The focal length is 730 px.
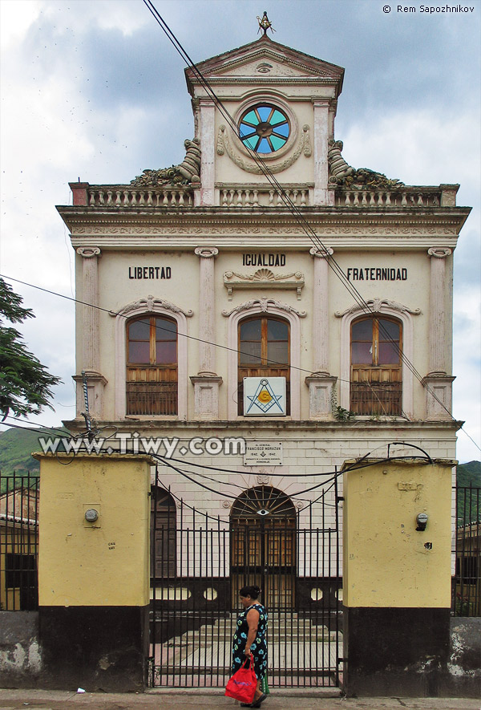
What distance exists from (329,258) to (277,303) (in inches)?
62.0

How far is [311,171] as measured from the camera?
55.9 ft

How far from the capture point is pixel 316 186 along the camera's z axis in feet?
55.2

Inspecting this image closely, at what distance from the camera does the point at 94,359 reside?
53.6 feet

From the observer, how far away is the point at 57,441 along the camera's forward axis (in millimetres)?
15336

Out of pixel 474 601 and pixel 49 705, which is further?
pixel 474 601

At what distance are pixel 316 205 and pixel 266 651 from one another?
34.4ft

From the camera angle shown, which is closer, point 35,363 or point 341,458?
point 341,458

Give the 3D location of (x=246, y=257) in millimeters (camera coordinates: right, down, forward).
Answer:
(140, -2274, 16891)

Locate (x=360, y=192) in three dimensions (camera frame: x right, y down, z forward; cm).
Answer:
(276, -375, 1675)

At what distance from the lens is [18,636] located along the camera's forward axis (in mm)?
9453

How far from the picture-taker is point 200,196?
664 inches

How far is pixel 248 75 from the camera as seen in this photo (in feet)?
57.1

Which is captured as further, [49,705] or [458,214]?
[458,214]

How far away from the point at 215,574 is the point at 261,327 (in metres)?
5.60

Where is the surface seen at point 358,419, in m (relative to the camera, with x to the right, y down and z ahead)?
(2.62, 1.42, 16.11)

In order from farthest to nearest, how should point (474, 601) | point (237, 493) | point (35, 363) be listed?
point (35, 363)
point (237, 493)
point (474, 601)

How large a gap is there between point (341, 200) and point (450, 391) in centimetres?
503

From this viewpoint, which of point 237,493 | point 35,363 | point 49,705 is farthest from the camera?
point 35,363

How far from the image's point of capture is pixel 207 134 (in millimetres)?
17156

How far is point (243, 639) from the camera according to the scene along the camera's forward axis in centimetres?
873

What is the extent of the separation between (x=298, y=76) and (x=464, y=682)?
1361cm

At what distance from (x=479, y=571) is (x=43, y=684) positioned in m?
6.03
